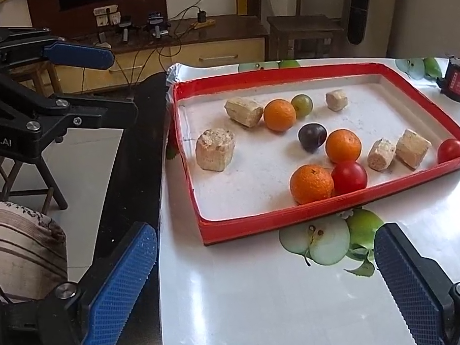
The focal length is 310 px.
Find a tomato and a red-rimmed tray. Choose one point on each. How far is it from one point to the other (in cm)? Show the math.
Tomato: pixel (350, 177), depth ~ 25.3 cm
Red-rimmed tray: pixel (245, 199), depth ~ 26.3 cm
Gap in the image plane ~ 9.0 cm
Depth gap = 26.3 - 25.3 = 1.0 cm
Total distance = sqrt(gap in the image plane**2 + depth gap**2) = sqrt(9.0**2 + 1.0**2) = 9.1 cm
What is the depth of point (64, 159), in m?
1.392
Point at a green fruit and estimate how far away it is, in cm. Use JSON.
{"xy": [363, 225], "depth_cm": 24.7}
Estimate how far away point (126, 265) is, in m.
0.087
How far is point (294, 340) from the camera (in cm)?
17.2
